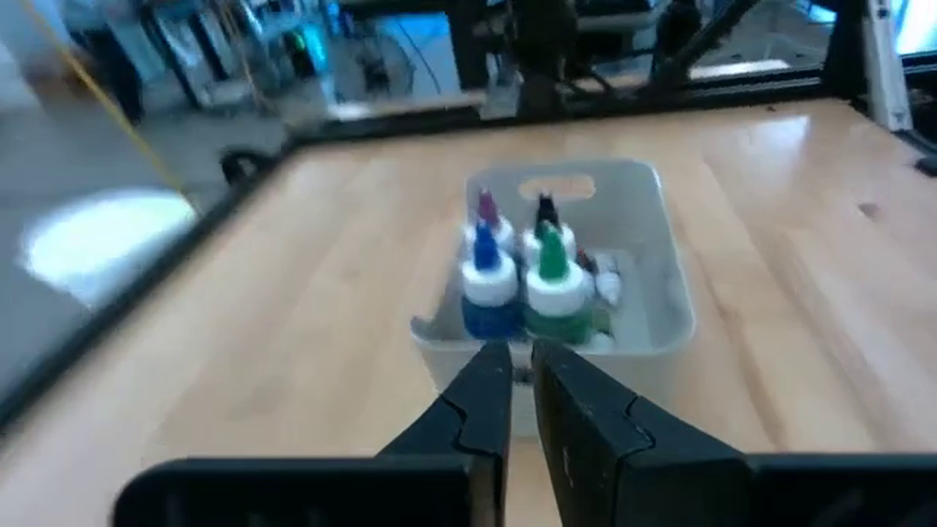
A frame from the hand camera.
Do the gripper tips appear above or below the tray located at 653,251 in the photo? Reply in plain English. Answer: In the photo, the gripper tips are below the tray located at 653,251.
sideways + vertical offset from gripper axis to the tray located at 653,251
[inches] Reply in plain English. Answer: The in-plane displacement from the gripper axis to the tray located at 653,251 amounts to 4.2 inches right and 1.6 inches down.
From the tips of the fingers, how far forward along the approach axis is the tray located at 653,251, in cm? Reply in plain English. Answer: Along where the gripper points, the separation between its tips and the tray located at 653,251 is 19.9 centimetres.
